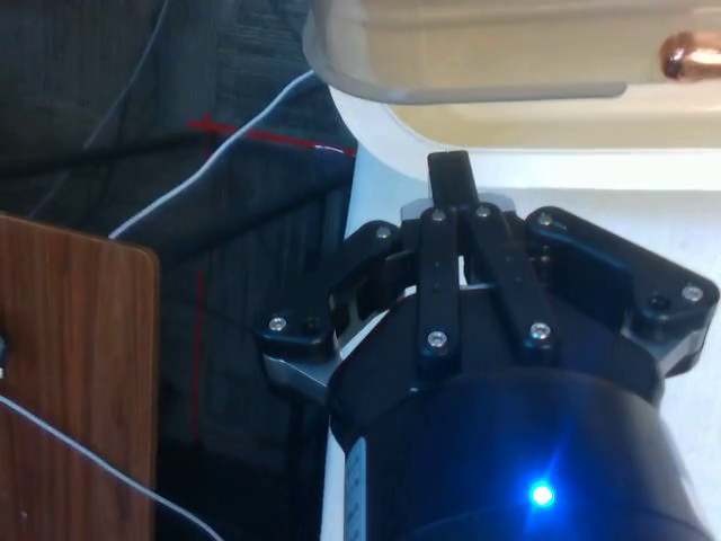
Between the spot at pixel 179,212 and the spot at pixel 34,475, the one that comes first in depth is the spot at pixel 34,475.
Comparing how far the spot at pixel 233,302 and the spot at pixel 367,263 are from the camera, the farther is the spot at pixel 233,302.
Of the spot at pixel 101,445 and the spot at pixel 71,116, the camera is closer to the spot at pixel 101,445.
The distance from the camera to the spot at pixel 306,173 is 1.35 m.
